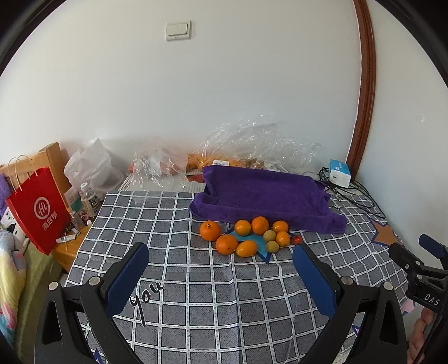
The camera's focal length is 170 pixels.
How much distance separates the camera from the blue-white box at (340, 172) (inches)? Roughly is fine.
about 21 in

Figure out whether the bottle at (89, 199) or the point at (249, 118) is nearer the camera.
the bottle at (89, 199)

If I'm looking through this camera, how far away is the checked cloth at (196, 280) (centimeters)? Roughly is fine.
about 26 cm

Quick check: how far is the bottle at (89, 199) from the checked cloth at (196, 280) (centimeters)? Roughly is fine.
about 43 cm

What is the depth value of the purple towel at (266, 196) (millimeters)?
about 468 mm

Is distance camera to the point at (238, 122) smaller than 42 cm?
no

